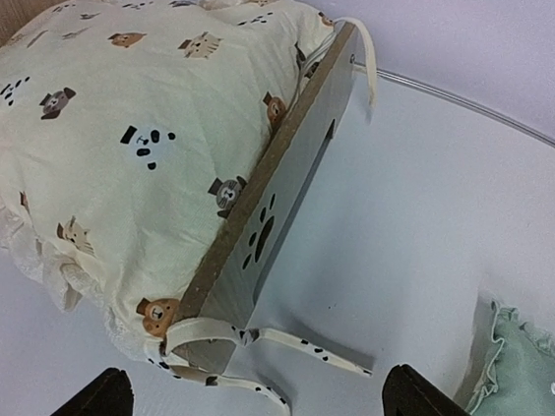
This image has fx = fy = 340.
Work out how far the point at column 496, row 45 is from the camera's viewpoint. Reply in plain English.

Along the camera's viewing axis, the point at column 496, row 45 is 43.0 centimetres out.

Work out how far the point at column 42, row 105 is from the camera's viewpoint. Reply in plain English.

Along the camera's viewing axis, the point at column 42, row 105 is 19.3 centimetres out.

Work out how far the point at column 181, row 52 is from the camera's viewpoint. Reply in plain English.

Along the camera's viewing axis, the point at column 181, row 52 is 22.4 centimetres out.

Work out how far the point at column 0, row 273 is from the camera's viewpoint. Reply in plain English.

Along the camera's viewing axis, the point at column 0, row 273 is 32.7 centimetres out.

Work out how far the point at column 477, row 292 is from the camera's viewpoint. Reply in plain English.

Along the camera's viewing axis, the point at column 477, row 292 is 32.2 centimetres out.

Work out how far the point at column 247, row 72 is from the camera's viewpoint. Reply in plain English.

Along the camera's viewing axis, the point at column 247, row 72 is 23.0 centimetres out.

